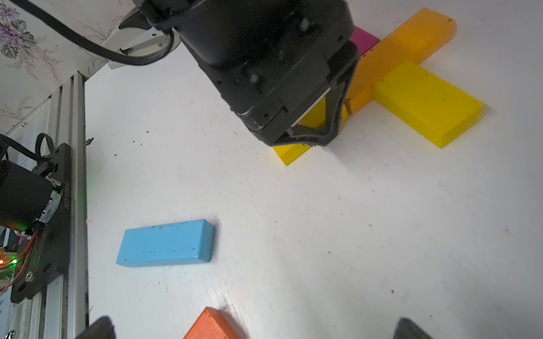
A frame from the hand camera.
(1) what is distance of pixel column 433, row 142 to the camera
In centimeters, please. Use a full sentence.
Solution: The distance between the lens and pixel column 433, row 142 is 18.7 cm.
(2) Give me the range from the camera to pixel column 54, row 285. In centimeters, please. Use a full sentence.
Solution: Pixel column 54, row 285 sits 25.8 cm from the camera.
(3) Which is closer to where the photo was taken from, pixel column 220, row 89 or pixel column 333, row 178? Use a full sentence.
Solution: When pixel column 220, row 89 and pixel column 333, row 178 are compared by distance to the camera, the closer is pixel column 220, row 89.
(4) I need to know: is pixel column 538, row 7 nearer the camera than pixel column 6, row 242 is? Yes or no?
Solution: Yes.
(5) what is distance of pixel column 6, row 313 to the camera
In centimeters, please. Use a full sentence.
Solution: The distance from the camera to pixel column 6, row 313 is 26.3 cm.
